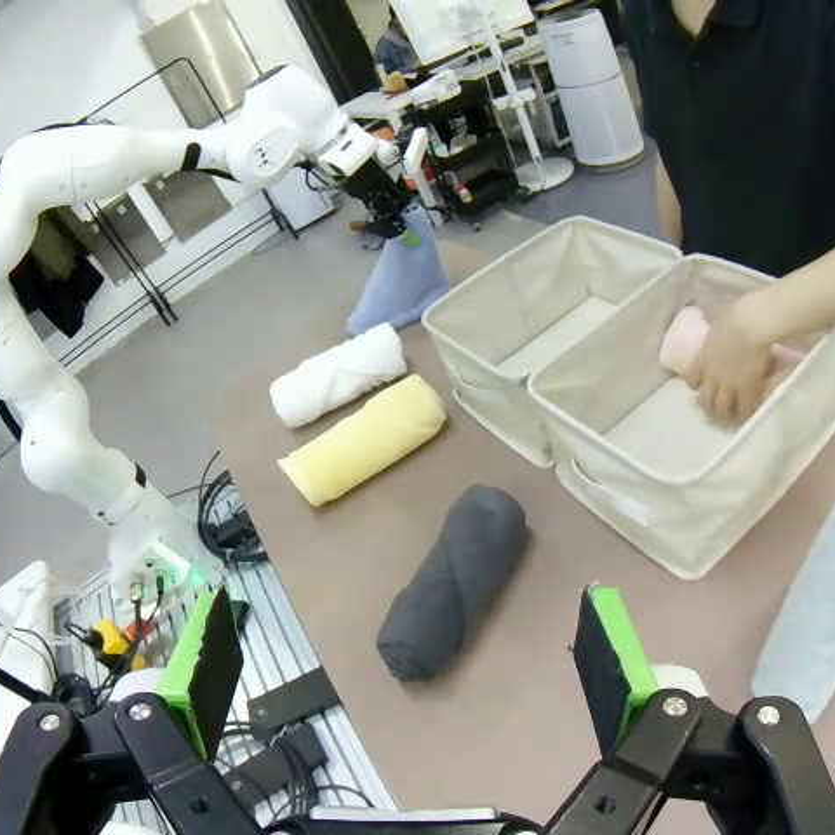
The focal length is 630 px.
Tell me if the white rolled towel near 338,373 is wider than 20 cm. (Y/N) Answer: N
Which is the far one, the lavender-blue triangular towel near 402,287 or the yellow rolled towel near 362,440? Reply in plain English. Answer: The lavender-blue triangular towel lies farther out.
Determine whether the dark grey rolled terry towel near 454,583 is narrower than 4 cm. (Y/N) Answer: N
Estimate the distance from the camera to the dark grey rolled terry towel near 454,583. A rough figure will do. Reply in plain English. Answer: Depth: 58 cm.
